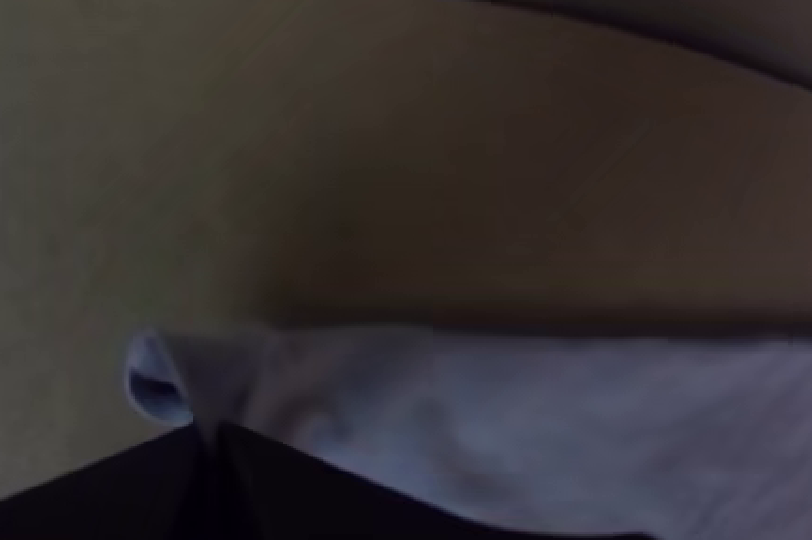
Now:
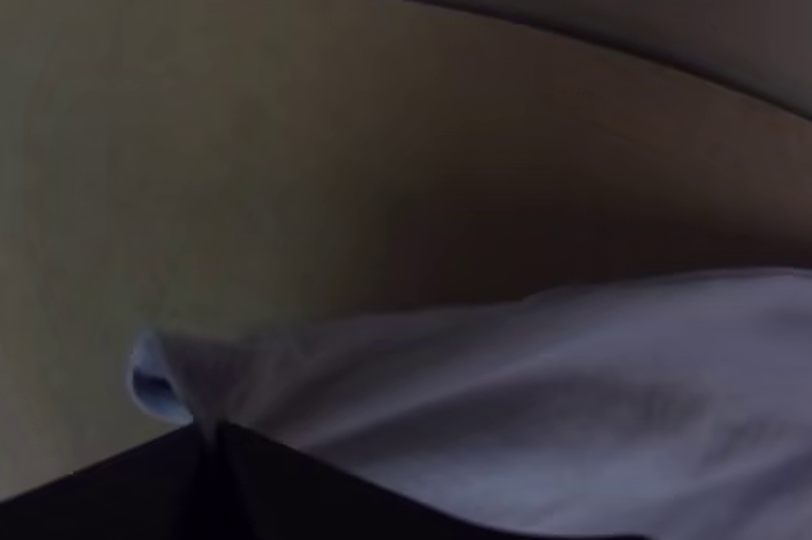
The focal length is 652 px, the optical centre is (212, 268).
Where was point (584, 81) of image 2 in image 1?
[692, 102]
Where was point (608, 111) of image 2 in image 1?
[722, 142]
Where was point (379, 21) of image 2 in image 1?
[428, 25]
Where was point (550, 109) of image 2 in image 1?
[656, 144]
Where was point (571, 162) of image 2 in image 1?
[683, 219]
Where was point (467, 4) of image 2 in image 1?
out of view
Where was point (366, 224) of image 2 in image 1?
[411, 336]
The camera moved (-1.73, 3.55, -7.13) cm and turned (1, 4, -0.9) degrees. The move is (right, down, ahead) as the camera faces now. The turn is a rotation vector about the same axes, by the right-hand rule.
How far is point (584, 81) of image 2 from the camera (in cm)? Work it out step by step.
Same point in image 1: (692, 102)
Lens distortion: too large to triangulate
Depth by eye ≈ 26.2 cm
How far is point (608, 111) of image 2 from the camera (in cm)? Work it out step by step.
Same point in image 1: (722, 142)
Lens distortion: too large to triangulate
Depth by eye ≈ 26.0 cm
